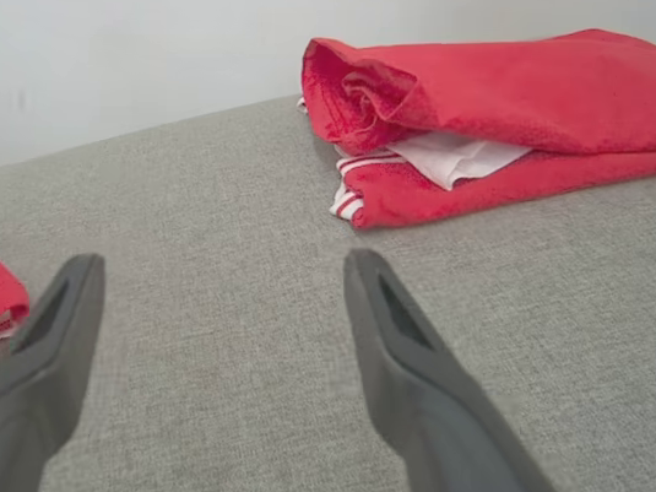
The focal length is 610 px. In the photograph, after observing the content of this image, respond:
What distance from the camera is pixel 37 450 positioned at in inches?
2.97

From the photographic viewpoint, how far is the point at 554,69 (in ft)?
1.009

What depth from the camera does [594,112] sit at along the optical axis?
0.292 meters

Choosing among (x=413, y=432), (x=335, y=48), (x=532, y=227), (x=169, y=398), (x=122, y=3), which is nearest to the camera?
(x=413, y=432)

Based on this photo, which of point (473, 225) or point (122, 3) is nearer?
point (473, 225)

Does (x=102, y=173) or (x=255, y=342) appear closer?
(x=255, y=342)

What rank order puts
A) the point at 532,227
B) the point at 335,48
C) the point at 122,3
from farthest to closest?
1. the point at 122,3
2. the point at 335,48
3. the point at 532,227

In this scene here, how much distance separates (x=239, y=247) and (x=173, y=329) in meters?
0.054

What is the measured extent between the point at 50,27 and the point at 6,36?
0.040 metres

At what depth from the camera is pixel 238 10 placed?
53.6cm

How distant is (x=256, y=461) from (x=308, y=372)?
0.120 feet

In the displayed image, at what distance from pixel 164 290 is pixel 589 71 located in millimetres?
229

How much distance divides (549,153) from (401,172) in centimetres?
6.5

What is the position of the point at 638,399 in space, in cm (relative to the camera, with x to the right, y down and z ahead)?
(9.3, 4.6, 20.0)

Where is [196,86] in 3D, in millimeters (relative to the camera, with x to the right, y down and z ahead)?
(-127, -153, 565)

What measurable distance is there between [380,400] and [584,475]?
116 mm

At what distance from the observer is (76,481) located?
7.40 inches

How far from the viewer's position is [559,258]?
9.90 inches

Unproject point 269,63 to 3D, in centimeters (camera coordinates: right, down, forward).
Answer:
(-5.7, -17.5, 57.0)

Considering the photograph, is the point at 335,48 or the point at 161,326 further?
the point at 335,48

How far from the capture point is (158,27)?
526mm

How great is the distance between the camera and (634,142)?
0.287 m

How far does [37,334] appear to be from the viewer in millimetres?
85
